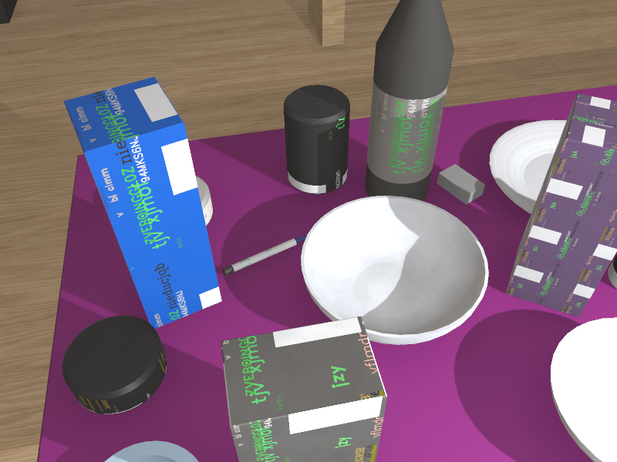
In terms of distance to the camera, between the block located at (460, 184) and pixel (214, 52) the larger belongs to pixel (214, 52).
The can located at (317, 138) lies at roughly 61.8 cm from the camera.
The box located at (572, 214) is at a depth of 47.8 cm.
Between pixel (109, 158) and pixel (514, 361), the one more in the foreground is pixel (109, 158).
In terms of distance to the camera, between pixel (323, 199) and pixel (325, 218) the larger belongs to pixel (323, 199).
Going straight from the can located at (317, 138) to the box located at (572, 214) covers 27.0 cm.
